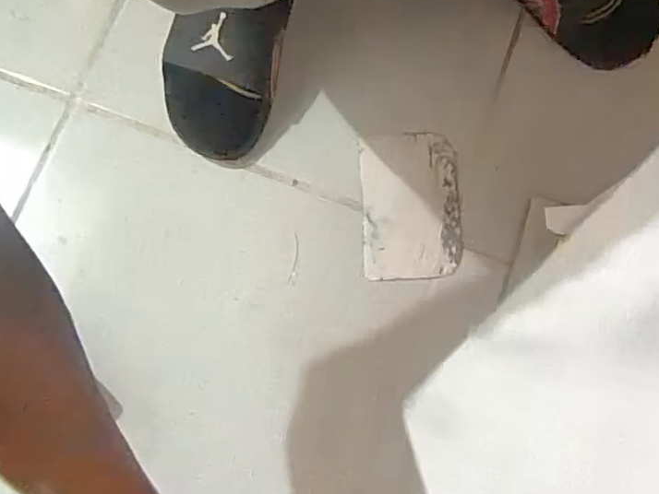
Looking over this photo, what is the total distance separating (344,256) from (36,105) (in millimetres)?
340

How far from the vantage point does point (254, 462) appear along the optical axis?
0.47 metres

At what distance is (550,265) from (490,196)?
0.820 feet

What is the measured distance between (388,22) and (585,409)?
0.41 meters

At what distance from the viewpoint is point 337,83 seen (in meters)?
0.54

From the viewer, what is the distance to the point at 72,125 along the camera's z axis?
0.54 metres

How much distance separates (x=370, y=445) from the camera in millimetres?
473

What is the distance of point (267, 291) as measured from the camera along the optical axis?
50.7 centimetres

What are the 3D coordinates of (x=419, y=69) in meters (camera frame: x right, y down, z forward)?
(0.092, -0.182, 0.539)

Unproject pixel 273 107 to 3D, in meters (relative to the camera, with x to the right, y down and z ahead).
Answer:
(-0.055, -0.138, 0.522)

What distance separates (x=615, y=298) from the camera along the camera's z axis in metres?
0.27

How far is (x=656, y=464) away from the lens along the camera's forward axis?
248 mm

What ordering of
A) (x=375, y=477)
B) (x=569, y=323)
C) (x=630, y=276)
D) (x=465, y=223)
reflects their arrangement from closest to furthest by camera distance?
(x=630, y=276) < (x=569, y=323) < (x=375, y=477) < (x=465, y=223)

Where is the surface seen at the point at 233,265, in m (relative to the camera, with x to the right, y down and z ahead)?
(-0.093, 0.018, 0.513)

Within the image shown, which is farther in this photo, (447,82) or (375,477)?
(447,82)

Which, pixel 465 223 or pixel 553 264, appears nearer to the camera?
pixel 553 264

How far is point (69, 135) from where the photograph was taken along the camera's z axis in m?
0.53

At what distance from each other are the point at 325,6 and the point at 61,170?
311mm

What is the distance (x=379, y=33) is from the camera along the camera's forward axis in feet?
1.77

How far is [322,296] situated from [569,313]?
0.25 metres

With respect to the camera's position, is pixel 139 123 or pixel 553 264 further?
pixel 139 123

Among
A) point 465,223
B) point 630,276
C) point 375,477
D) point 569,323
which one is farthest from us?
point 465,223
